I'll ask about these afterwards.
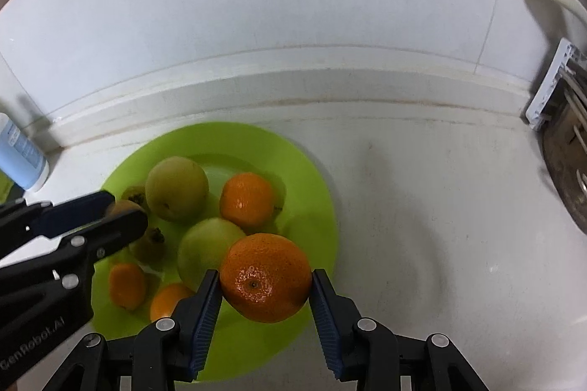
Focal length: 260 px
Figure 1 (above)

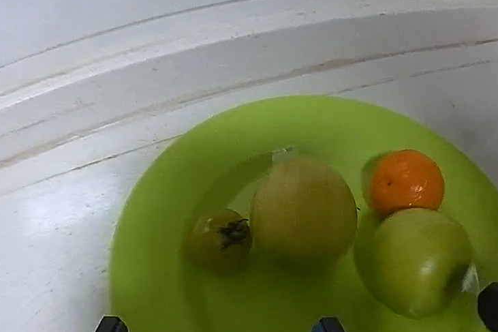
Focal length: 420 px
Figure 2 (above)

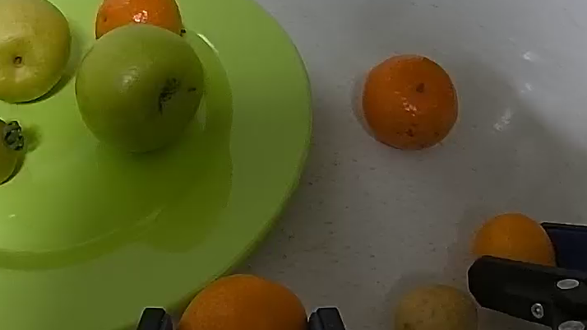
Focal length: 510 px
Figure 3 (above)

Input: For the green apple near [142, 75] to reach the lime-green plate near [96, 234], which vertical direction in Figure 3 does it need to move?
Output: Down.
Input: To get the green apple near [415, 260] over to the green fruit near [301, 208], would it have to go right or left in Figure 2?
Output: Left.
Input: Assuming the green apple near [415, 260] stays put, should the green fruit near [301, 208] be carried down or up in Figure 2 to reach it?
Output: Down.
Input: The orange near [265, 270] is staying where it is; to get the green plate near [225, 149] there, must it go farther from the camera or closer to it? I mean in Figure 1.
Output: Closer.
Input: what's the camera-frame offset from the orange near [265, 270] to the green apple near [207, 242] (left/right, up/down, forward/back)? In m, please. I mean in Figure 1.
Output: Left 0.033m / up 0.005m / forward 0.041m.
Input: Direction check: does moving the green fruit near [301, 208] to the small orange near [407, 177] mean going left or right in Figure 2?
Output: Right.
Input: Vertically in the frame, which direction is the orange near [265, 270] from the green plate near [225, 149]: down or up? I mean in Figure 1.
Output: Down.
